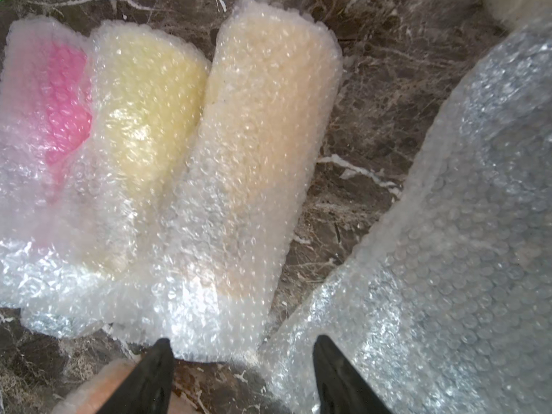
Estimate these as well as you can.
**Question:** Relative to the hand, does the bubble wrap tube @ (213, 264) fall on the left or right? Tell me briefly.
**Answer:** From what I can see, left.

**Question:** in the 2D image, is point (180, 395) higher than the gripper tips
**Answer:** No.

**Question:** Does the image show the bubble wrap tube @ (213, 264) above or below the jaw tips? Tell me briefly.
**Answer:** The bubble wrap tube @ (213, 264) appears above the jaw tips in the image.

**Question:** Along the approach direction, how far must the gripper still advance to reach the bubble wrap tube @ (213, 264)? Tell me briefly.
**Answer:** Around 0.064 m to go.

